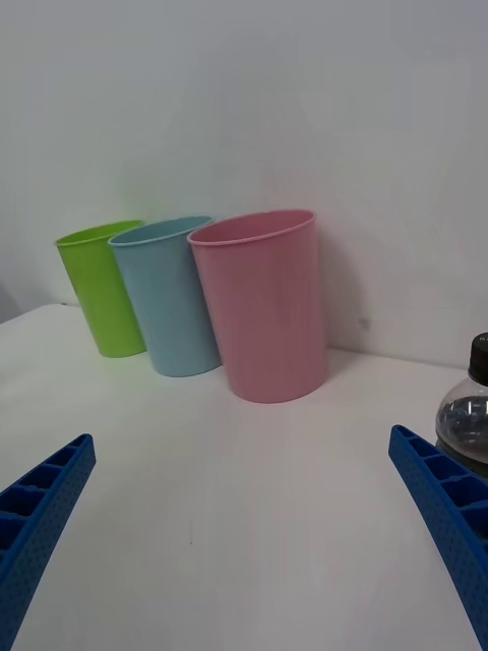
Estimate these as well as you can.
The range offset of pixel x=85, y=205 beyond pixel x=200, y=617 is 55.5 cm.
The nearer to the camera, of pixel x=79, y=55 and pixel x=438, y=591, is pixel x=438, y=591.
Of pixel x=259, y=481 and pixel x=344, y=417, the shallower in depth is pixel x=259, y=481.
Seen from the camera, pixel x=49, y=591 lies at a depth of 33.9 cm.
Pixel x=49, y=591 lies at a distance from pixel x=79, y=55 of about 77.7 cm.
